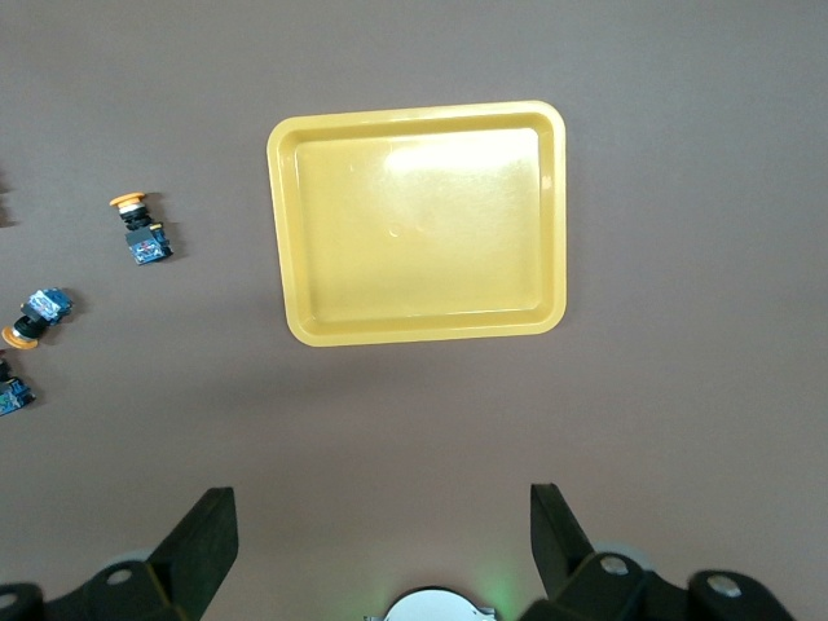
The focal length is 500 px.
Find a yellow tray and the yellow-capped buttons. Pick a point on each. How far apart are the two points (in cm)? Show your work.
Yellow tray: at (421, 239), depth ~ 60.1 cm
Yellow-capped buttons: at (35, 317), depth ~ 60.3 cm
Offset in the image plane ~ 47.8 cm
Depth offset = 60.3 - 60.1 = 0.2 cm
Total distance = sqrt(offset in the image plane**2 + depth offset**2) = sqrt(47.8**2 + 0.2**2) = 47.8 cm
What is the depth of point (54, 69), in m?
0.57
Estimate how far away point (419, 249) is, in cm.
60.3
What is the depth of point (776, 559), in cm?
68.3
